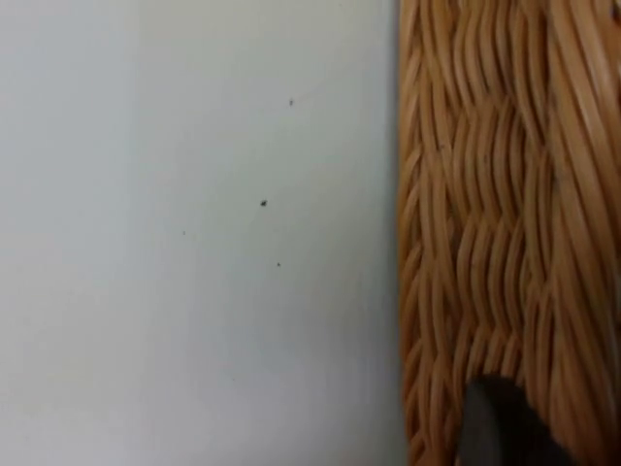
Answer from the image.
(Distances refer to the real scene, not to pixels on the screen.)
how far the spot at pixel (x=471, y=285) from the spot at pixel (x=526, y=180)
Estimated: 29 mm.
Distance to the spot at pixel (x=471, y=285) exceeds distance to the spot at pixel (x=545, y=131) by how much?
That's about 25 mm.
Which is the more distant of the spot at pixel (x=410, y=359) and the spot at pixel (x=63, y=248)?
Looks like the spot at pixel (x=410, y=359).
